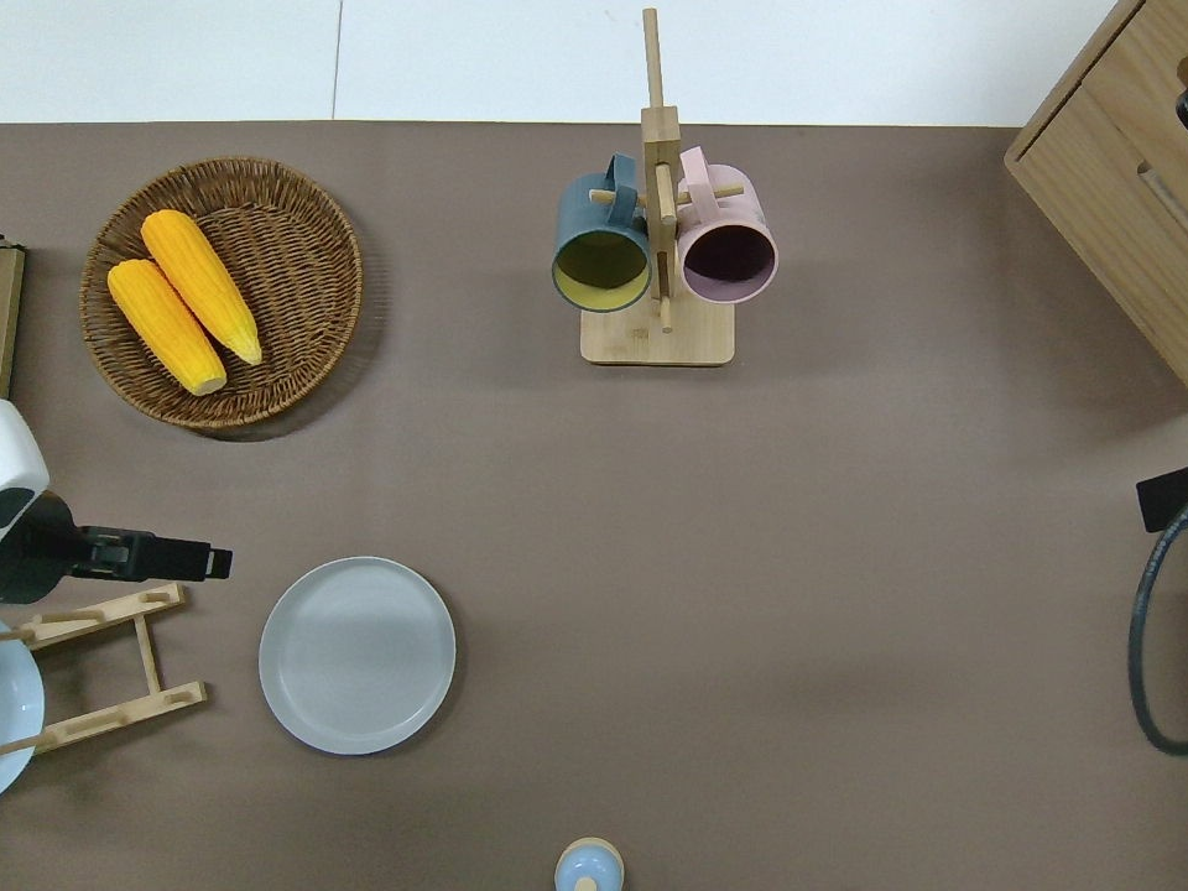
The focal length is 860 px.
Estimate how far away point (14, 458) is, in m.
0.463
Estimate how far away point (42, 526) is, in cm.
51.8
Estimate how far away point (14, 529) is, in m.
0.501
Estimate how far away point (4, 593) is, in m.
0.508
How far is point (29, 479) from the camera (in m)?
0.467
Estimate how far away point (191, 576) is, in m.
0.578
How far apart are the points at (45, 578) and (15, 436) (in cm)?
10.3
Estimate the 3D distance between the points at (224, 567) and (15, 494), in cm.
17.5
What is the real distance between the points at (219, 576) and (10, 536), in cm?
14.8
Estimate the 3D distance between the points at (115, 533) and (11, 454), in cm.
12.4
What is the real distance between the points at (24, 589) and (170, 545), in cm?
7.9
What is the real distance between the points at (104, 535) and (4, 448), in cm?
10.7
